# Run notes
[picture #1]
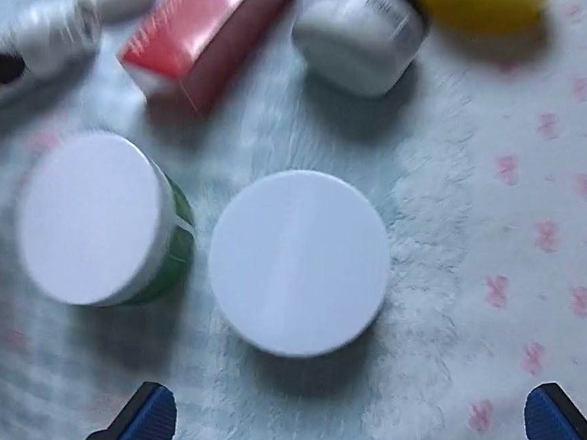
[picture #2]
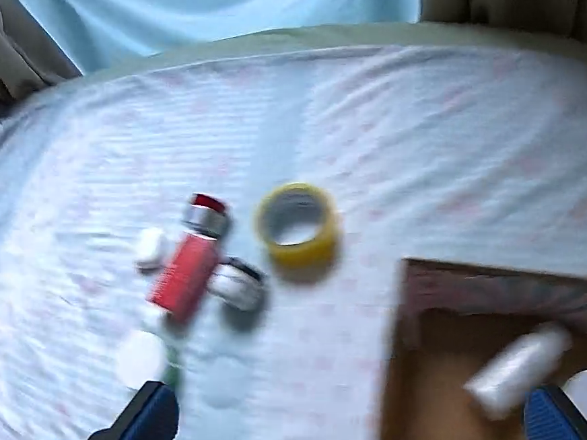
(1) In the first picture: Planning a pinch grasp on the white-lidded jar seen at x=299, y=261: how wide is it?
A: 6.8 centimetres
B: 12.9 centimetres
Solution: A
